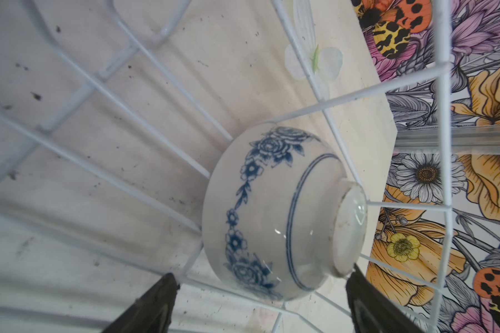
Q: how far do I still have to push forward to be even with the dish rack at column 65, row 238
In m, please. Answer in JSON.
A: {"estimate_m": 0.006}
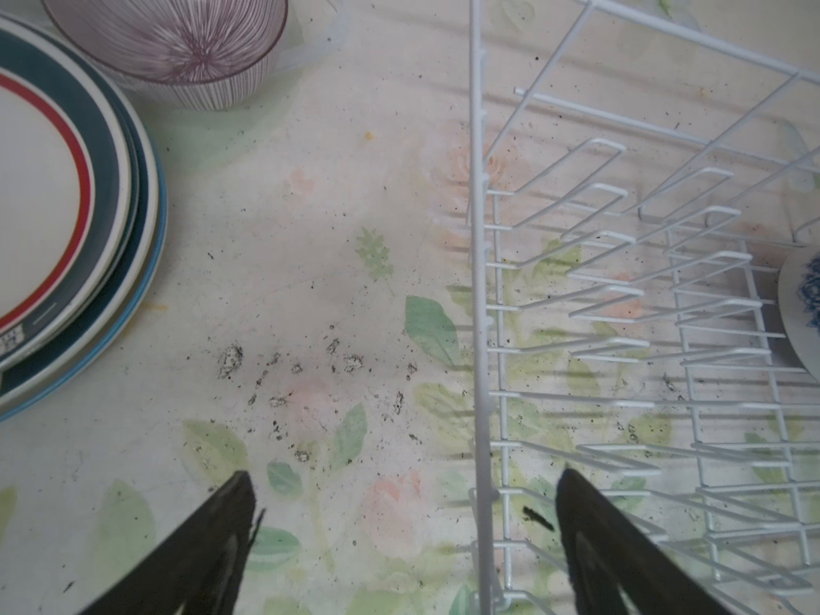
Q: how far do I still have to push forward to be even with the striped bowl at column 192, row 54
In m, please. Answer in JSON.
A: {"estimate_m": 0.199}
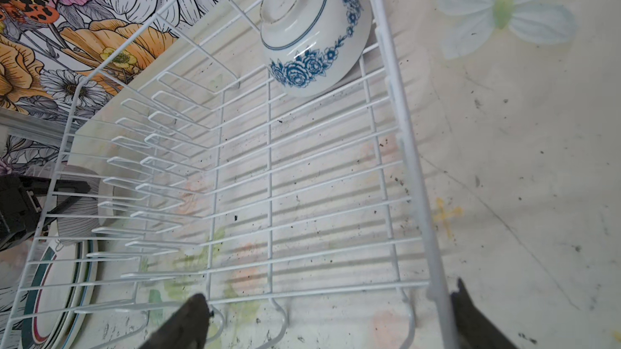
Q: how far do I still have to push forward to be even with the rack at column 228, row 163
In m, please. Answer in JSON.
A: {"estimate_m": 0.243}
